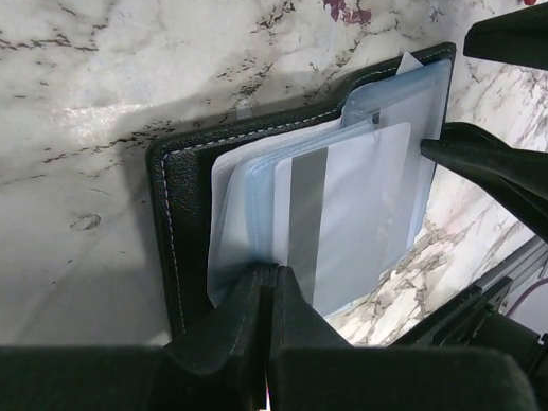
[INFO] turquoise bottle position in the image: Can't see any turquoise bottle.
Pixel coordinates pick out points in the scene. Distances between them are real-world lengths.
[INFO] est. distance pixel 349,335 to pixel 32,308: 18.2 cm.
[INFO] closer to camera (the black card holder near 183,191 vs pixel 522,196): The black card holder near 183,191.
